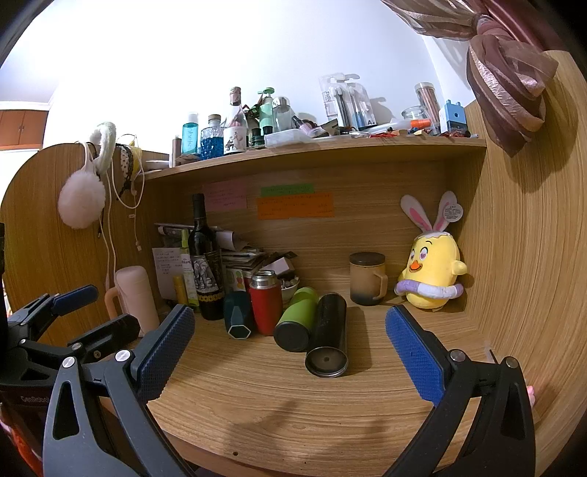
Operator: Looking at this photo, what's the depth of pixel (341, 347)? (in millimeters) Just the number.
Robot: 300
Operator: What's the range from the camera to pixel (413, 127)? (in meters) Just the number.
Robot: 0.333
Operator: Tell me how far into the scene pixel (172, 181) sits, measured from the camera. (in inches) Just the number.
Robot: 21.0
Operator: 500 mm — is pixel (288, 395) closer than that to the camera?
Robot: yes
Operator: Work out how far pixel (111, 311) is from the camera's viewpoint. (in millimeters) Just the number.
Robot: 341
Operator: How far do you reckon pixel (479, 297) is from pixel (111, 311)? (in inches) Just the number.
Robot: 29.5
